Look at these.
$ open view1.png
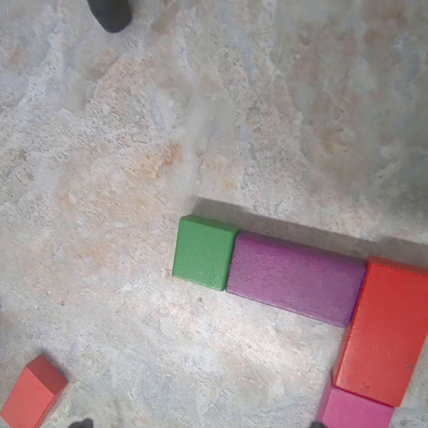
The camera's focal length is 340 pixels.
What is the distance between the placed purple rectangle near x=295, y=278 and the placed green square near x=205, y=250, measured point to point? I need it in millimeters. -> 46 millimetres
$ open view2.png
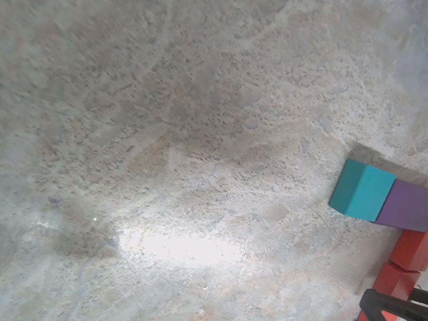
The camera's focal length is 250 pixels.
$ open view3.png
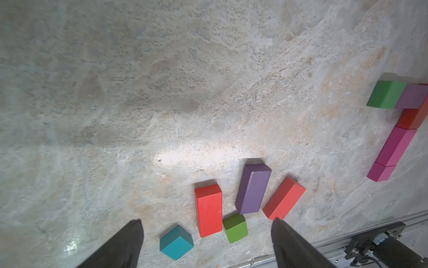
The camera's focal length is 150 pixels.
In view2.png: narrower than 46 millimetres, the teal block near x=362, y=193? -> yes
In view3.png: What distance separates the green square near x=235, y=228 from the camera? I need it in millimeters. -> 194 millimetres
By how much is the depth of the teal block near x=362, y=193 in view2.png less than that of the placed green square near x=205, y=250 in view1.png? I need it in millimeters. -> 31 millimetres
